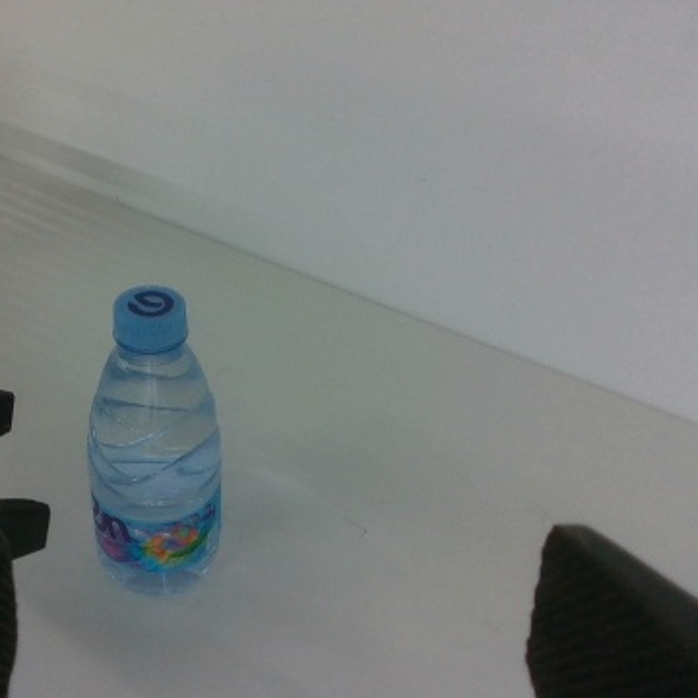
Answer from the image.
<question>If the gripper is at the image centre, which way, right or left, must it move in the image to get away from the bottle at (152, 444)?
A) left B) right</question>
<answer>B) right</answer>
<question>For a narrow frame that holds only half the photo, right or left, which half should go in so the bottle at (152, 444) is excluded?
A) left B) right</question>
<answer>B) right</answer>
